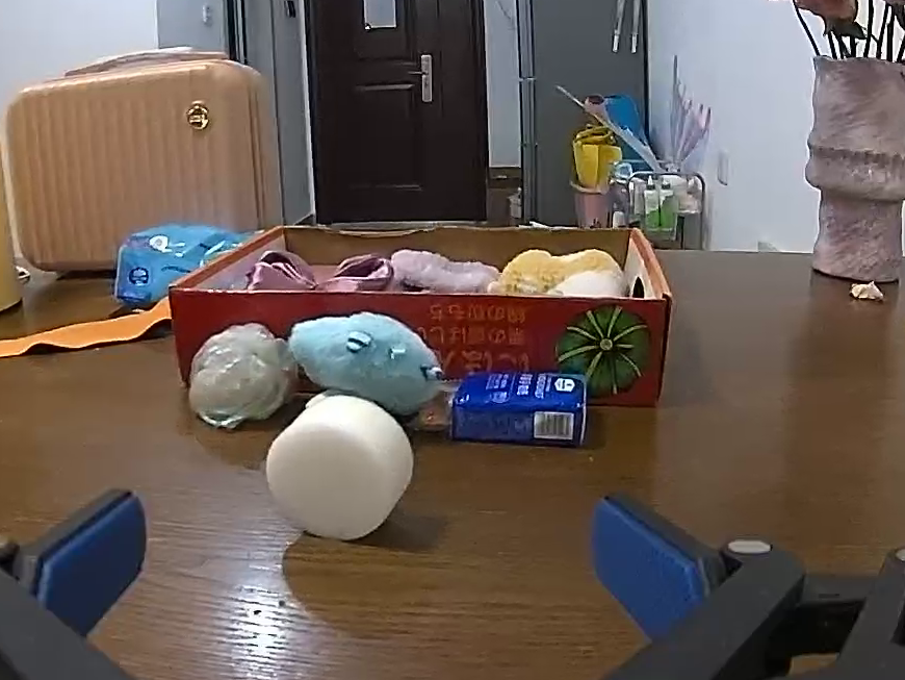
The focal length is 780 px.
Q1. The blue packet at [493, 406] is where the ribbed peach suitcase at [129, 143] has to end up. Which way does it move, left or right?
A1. right

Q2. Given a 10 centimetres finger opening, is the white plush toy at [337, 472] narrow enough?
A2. yes

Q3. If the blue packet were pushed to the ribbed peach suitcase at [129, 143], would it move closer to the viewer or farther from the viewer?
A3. farther

